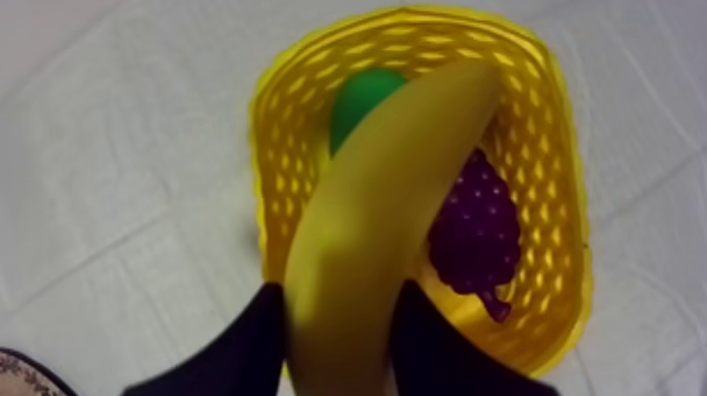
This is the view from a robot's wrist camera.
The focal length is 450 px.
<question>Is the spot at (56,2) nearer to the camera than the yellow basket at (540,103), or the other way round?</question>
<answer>the yellow basket at (540,103)</answer>
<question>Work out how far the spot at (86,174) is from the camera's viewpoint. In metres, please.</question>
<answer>0.349 m</answer>
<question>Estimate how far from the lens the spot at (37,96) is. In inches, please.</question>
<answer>14.1 in</answer>
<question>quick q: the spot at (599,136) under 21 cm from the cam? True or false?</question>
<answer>false</answer>
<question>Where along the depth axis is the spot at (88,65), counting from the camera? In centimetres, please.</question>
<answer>35.6 cm</answer>
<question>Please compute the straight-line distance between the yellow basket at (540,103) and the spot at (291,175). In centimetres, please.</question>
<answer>16.0 cm</answer>
